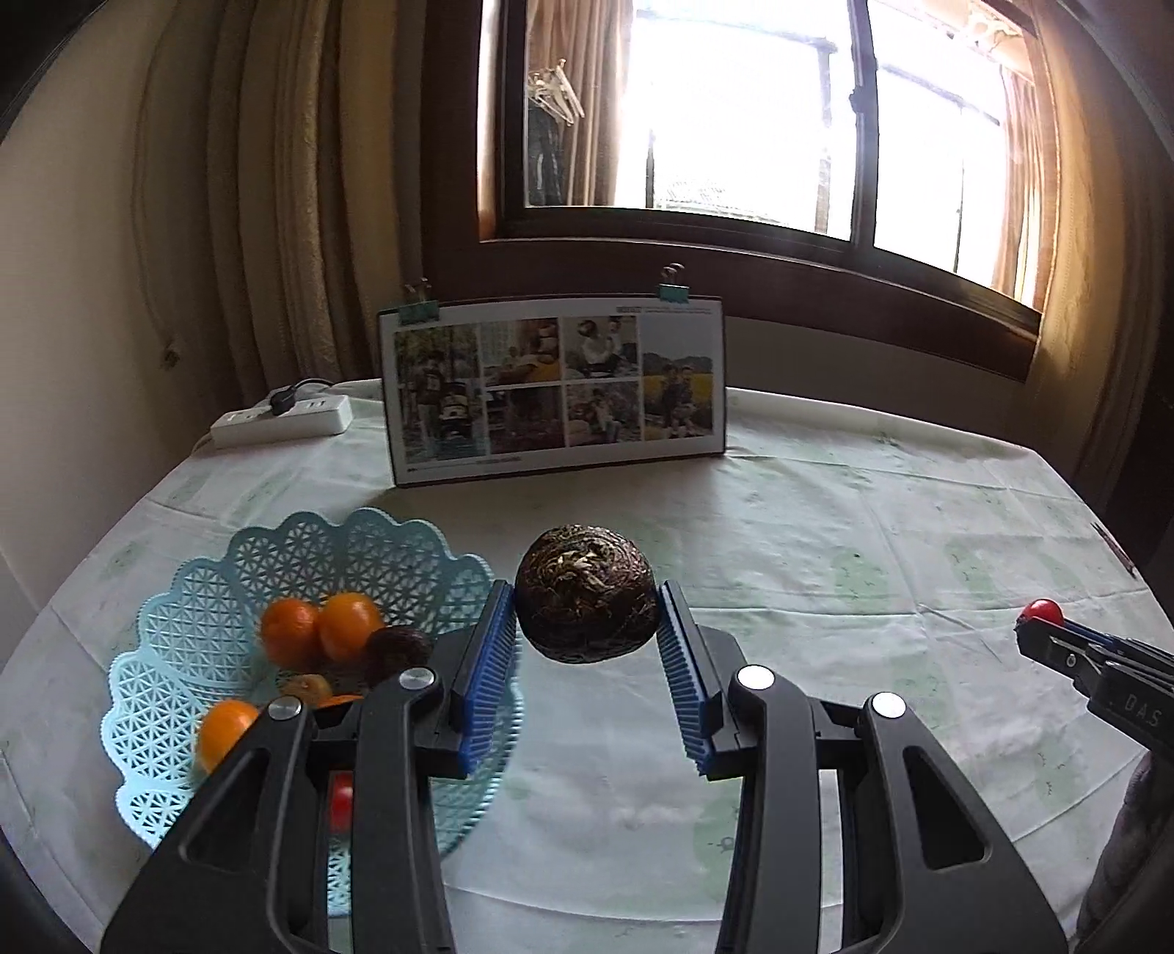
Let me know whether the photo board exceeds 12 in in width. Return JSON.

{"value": false}

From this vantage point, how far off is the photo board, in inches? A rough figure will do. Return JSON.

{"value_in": 14}

